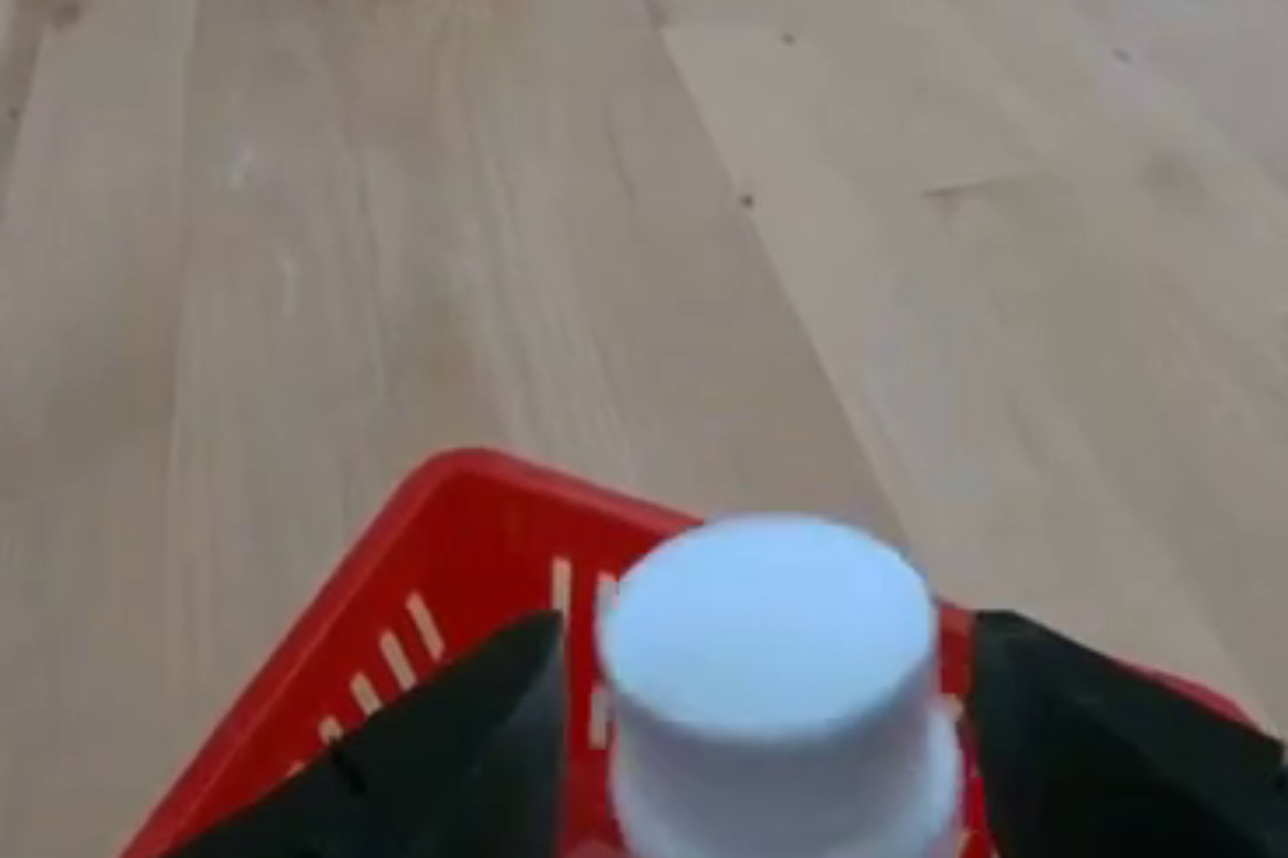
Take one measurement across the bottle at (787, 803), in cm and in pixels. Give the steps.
True size ≈ 3.0 cm
Opposite edges: (617, 818), (956, 789)
Size in the image = √((956 − 617)² + (818 − 789)²) = 340 px
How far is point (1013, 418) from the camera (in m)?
0.24
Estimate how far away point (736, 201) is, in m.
0.30
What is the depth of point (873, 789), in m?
0.09
